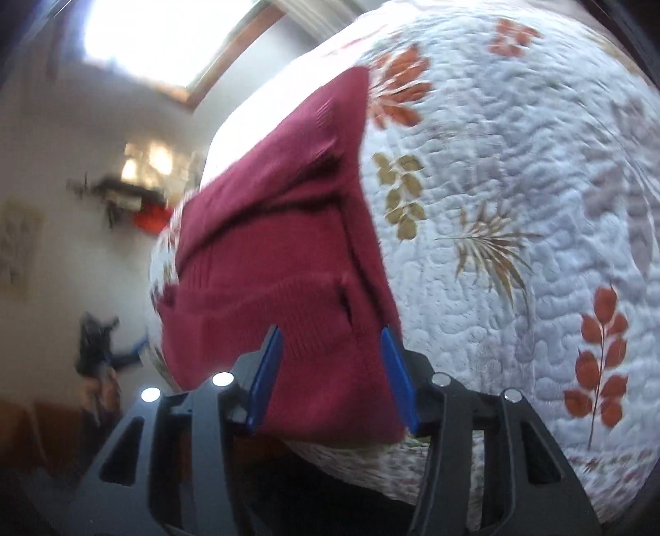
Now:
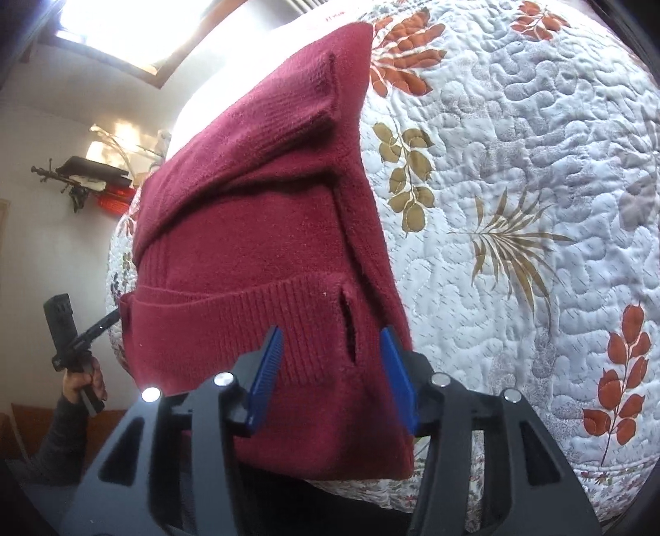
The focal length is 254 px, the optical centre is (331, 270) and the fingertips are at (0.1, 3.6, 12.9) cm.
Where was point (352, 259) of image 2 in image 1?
[354, 261]
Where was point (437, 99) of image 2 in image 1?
[425, 127]
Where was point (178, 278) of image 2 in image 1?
[219, 281]
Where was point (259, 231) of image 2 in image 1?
[285, 241]
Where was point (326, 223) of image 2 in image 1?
[335, 235]
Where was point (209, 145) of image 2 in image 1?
[245, 175]
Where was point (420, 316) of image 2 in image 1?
[410, 306]
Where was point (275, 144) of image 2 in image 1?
[296, 175]
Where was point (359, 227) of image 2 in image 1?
[359, 237]
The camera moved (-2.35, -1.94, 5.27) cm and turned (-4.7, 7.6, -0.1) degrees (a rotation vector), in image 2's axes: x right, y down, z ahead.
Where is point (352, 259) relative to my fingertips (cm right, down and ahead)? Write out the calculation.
In image 1: (354, 261)
Lens distortion: small
Without the rotation = (354, 261) rotated by (4.7, -7.6, 0.1) degrees = (320, 240)
Shift in x = 320 - 352 = -32 px
Pixels from centre = 320 - 331 = -11 px
Depth = (focal length * move right - pixels from centre * move ahead) / shift = (254 * (-2.35) - (-11) * 5.27) / (-32) = (-596.9 - (-57.97)) / (-32) = -538.93 / (-32) = 16.8 cm
Right of the camera = (x - centre x) * depth / focal length = (352 - 331) * 16.8 / 254 = 1.4 cm
Down from the camera = (y - centre y) * depth / focal length = (259 - 270) * 16.8 / 254 = -0.7 cm
Offset = (right, down, depth) - fingertips = (1.4, -0.7, 16.8) - (0.1, 3.6, 12.9) = (1.3, -4.3, 3.9) cm
If I closed now, would that point be between the fingertips? no
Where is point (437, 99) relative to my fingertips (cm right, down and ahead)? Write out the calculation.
In image 1: (425, 127)
Lens distortion: too large to triangulate
Estimated depth ≈ 17.6 cm
Right of the camera ≈ 9.6 cm
Down from the camera ≈ -15.5 cm
Offset = (right, down, depth) - fingertips = (9.6, -15.5, 17.6) - (0.1, 3.6, 12.9) = (9.5, -19.1, 4.7) cm
If I closed now, would that point be between the fingertips? no
